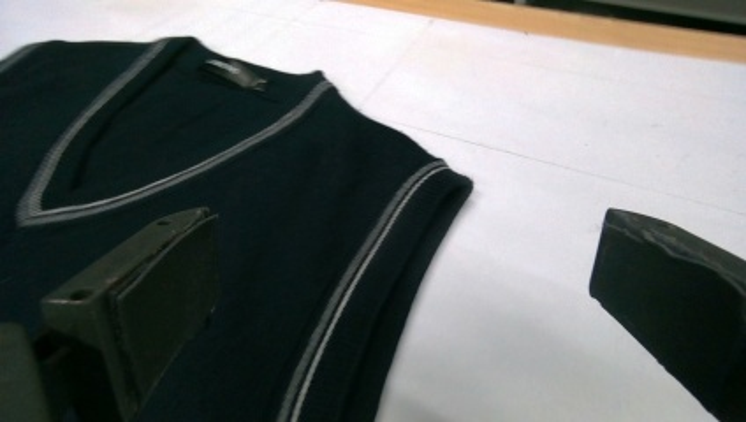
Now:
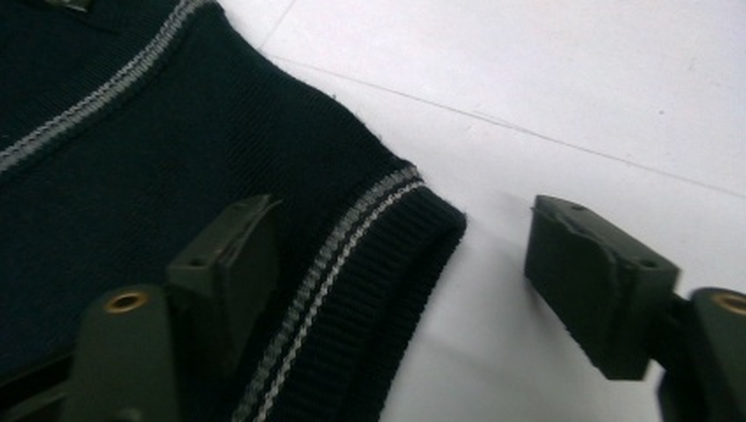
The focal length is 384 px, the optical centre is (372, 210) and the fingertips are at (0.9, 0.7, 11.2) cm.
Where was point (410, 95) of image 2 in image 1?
[442, 134]
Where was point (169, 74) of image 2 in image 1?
[310, 120]
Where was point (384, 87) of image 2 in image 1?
[429, 130]
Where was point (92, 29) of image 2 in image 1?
[267, 100]
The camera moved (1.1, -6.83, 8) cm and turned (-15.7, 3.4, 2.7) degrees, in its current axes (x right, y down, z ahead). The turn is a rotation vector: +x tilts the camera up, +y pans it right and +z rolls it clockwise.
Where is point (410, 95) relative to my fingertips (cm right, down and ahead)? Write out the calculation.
Same point in image 1: (442, 134)
Lens distortion: small
Without the rotation = (442, 134) rotated by (15.7, -3.4, -2.7) degrees = (418, 13)
Shift in y = 13 − 95 = -82 px
Pixels from centre = 13 − 210 = -197 px
Depth = (focal length × move down − pixels from centre × move ahead) ÷ shift = (384 × (-6.83) − (-197) × 8) ÷ (-82) = (-2622.72 − (-1576)) ÷ (-82) = -1046.72 ÷ (-82) = 12.8 cm
Right of the camera = (x − centre x) × depth ÷ focal length = (410 − 372) × 12.8 ÷ 384 = 1.3 cm
Down from the camera = (y − centre y) × depth ÷ focal length = (95 − 210) × 12.8 ÷ 384 = -3.8 cm
Offset = (right, down, depth) − fingertips = (1.3, -3.8, 12.8) − (0.9, 0.7, 11.2) = (0.4, -4.5, 1.6) cm
Between the fingers? no
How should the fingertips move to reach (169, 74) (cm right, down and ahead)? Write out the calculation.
Same point in image 1: (310, 120)
Lens distortion: small
Without the rotation = (310, 120) rotated by (15.7, -3.4, -2.7) degrees = (270, 0)
Shift in x = 270 − 169 = 101 px
Pixels from centre = 270 − 372 = -102 px
Depth = (focal length × move right − pixels from centre × move ahead) ÷ shift = (384 × 1.1 − (-102) × 8) ÷ 101 = (422.4 − (-816)) ÷ 101 = 1238.4 ÷ 101 = 12.3 cm
Right of the camera = (x − centre x) × depth ÷ focal length = (169 − 372) × 12.3 ÷ 384 = -6.5 cm
Down from the camera = (y − centre y) × depth ÷ focal length = (74 − 210) × 12.3 ÷ 384 = -4.4 cm
Offset = (right, down, depth) − fingertips = (-6.5, -4.4, 12.3) − (0.9, 0.7, 11.2) = (-7.4, -5.1, 1.1) cm
Between the fingers? no
